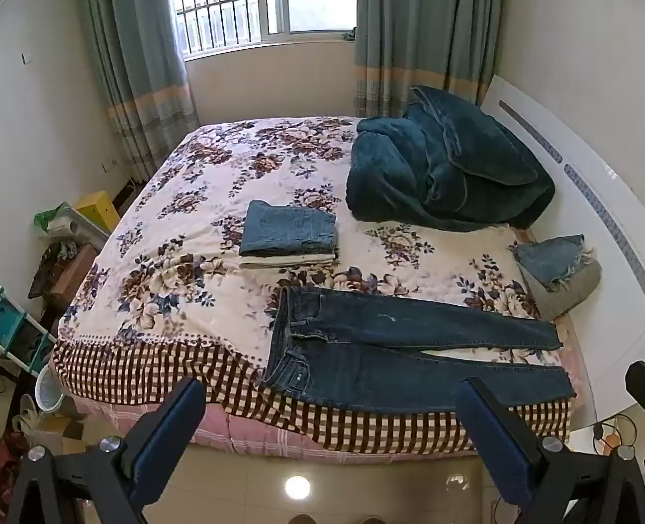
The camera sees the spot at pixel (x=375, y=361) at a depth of 730 millimetres.
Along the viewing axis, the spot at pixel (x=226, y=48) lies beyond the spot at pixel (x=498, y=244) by 737 millimetres.
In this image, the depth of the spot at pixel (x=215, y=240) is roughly 1079 millimetres.
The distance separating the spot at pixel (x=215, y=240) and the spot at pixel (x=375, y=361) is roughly 721 millimetres.
